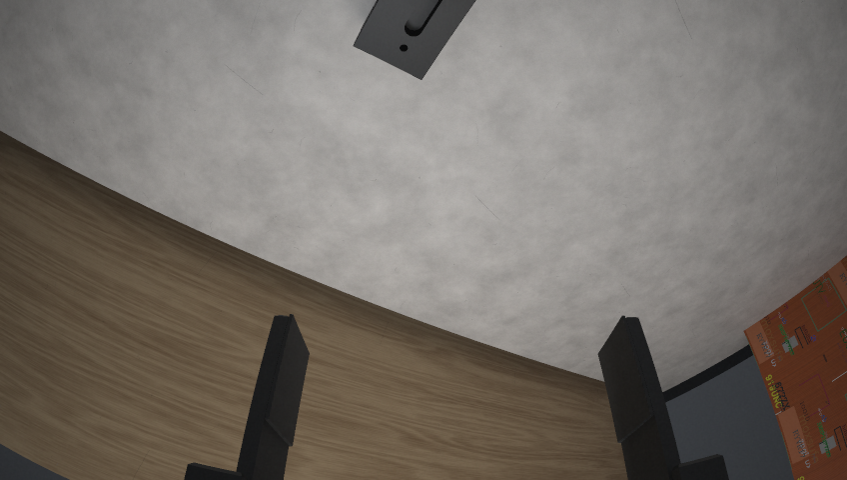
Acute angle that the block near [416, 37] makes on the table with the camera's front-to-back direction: 30 degrees
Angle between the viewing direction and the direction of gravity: 46 degrees
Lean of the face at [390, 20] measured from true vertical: 90 degrees
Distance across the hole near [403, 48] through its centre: 7 mm
